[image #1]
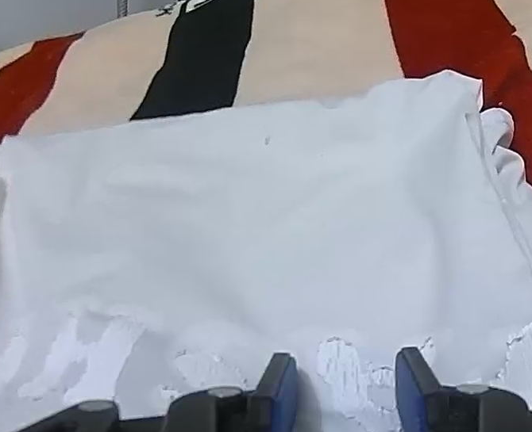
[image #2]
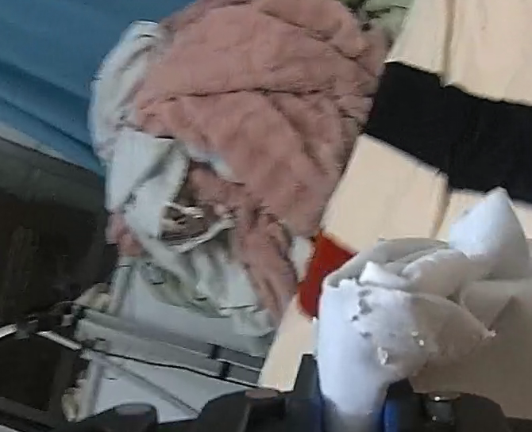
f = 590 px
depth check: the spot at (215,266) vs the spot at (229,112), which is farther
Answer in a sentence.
Ranking the spot at (215,266) and the spot at (229,112) by depth, the farther comes out as the spot at (215,266).

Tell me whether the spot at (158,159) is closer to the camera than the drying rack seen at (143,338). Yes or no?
yes

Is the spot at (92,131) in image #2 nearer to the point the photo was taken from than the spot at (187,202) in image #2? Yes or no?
no

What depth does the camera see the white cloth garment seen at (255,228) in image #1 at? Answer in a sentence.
Measured from the camera, the white cloth garment seen at (255,228) in image #1 is 8.2 inches away.

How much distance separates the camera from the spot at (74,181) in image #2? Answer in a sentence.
From the look of it, the spot at (74,181) in image #2 is 72.1 inches from the camera.

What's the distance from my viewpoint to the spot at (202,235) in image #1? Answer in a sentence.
The scene depth at the spot at (202,235) in image #1 is 8.4 inches.

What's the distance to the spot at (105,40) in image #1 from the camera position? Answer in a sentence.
The camera is separated from the spot at (105,40) in image #1 by 22.5 inches.

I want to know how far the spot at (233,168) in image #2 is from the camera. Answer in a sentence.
From where the picture was taken, the spot at (233,168) in image #2 is about 45.4 inches away.

